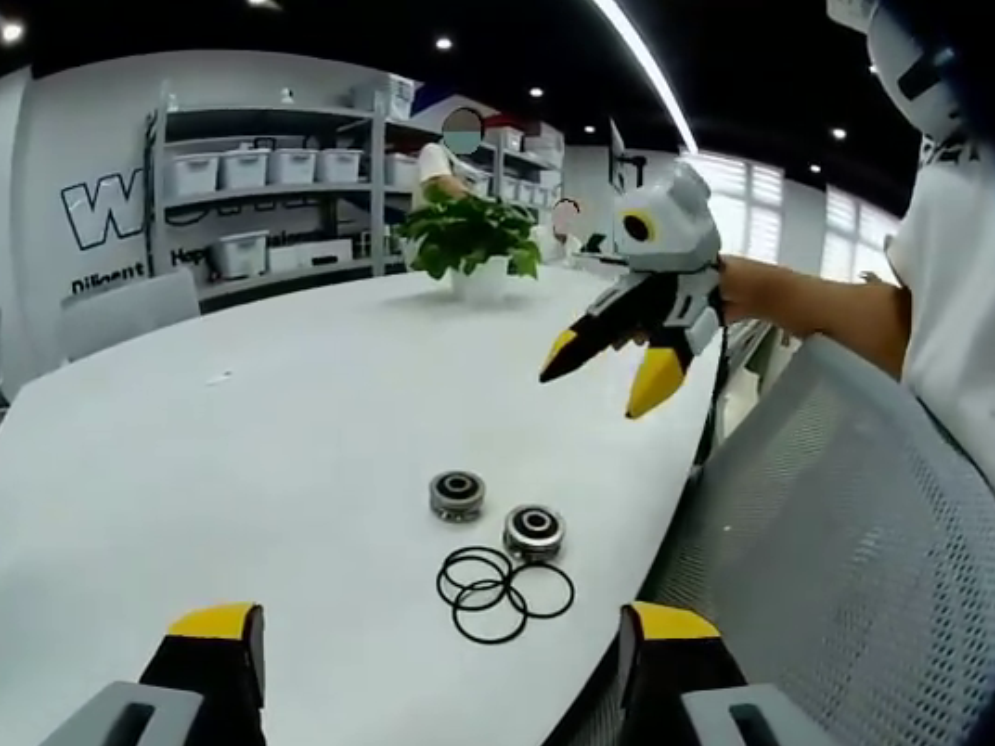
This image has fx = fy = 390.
To fit around the wheel at x=457, y=496, the fingers should spread 1.5 inches.
Between the wheel at x=457, y=496 and the potted plant at x=466, y=234, the greater distance from the camera belongs to the potted plant.
